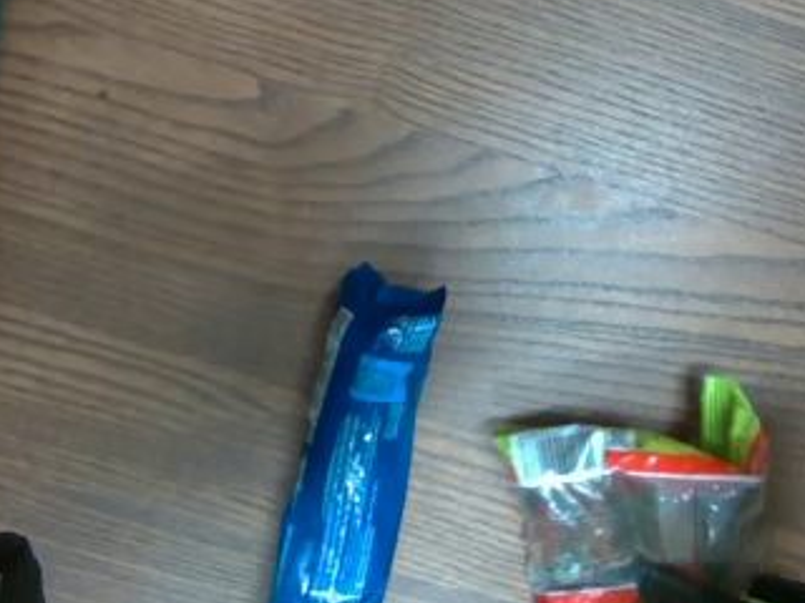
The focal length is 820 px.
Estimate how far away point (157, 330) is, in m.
0.352
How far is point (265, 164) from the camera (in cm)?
34.8
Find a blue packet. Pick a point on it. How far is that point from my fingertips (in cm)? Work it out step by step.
Where the fingertips would meet: at (452, 581), depth: about 9.5 cm
Blue packet: at (343, 516), depth: about 32.5 cm
Ahead = object depth - fingertip depth = 32.5 - 9.5 = 23.0 cm
Right of the fingertips: about -4.6 cm
Down from the fingertips: about 5.5 cm
Total distance = sqrt(ahead^2 + right^2 + down^2) = sqrt(23.0^2 + (-4.6)^2 + 5.5^2) = 24.1 cm
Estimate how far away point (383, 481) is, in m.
0.326
